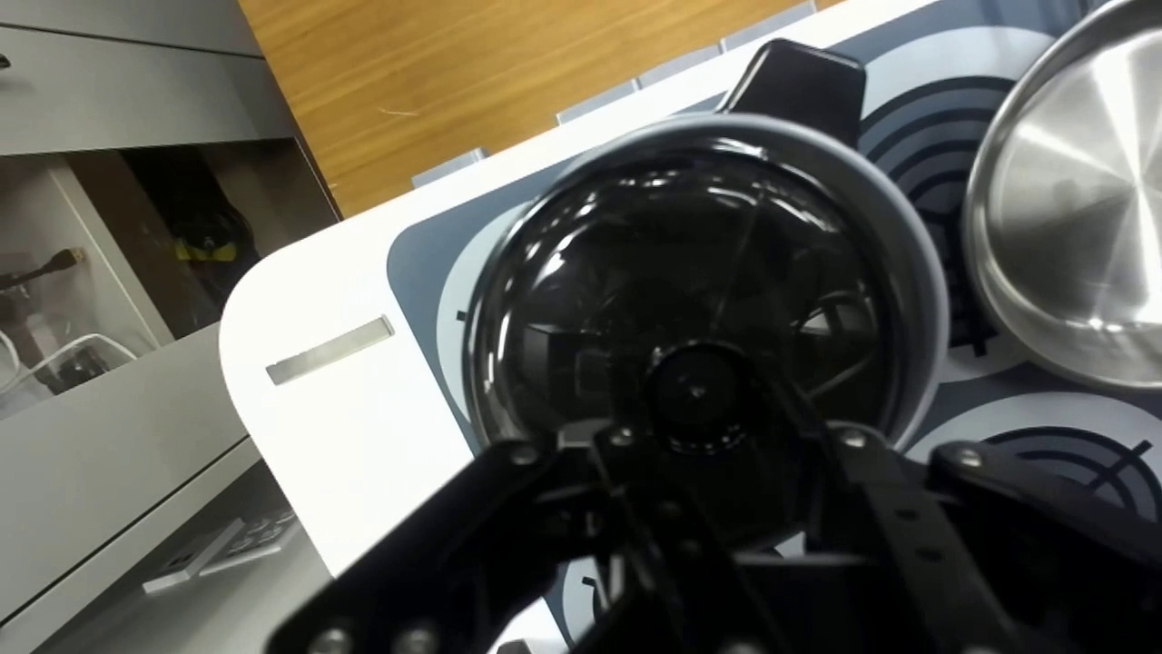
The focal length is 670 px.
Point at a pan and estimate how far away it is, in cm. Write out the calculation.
Pixel: (1079, 209)
Opposite edges: (1061, 36), (1061, 372)
Apparent size = 372 - 36 = 336 px
Actual size: about 9.7 cm
Distance = focal length * actual size / apparent size = 670 * 9.7 / 336 = 19.3 cm
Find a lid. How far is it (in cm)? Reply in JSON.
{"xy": [664, 253], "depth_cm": 16.3}
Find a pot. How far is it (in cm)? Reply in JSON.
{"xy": [918, 272], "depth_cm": 16.0}
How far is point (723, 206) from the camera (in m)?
0.16
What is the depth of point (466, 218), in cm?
23.9
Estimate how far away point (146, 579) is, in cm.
78.0
